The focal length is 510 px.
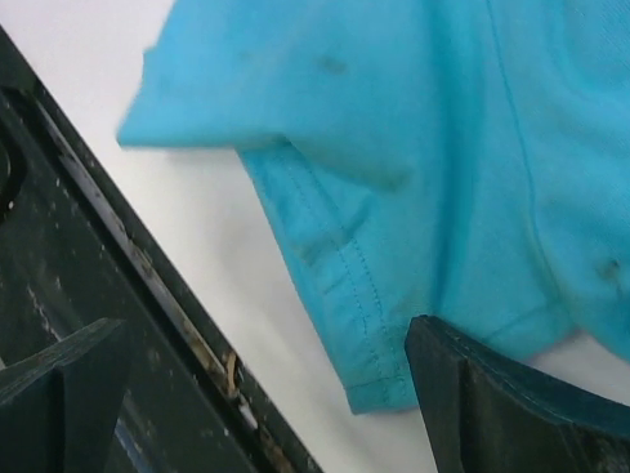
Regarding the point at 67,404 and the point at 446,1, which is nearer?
the point at 67,404

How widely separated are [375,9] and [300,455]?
0.517 ft

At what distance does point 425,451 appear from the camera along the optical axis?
15.5 cm

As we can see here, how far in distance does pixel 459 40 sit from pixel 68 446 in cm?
13.5

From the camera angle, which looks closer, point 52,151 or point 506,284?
point 506,284

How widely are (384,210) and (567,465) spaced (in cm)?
9.2

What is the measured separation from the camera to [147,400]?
0.226 meters

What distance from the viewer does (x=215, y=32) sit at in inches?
6.92

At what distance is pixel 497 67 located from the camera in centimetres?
13.1

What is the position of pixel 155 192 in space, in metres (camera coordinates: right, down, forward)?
(-0.066, -0.018, 0.208)

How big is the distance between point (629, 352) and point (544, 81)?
67 mm

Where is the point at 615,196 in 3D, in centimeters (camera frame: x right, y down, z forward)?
(6.6, -0.9, 11.5)

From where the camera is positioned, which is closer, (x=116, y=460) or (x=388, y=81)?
(x=388, y=81)

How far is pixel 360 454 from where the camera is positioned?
16.7 centimetres

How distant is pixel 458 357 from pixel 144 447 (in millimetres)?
179

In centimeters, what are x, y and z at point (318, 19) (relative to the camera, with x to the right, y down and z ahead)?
(0.1, -6.5, 15.6)

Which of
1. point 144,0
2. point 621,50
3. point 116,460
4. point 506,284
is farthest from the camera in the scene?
point 116,460

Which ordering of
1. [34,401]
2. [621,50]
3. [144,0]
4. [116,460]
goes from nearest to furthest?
[34,401]
[621,50]
[144,0]
[116,460]

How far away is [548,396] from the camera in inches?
3.35

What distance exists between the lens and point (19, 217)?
0.266 meters

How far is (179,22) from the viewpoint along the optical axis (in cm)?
18.1

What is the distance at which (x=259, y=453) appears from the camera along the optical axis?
202 millimetres

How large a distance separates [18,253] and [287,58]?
0.654ft
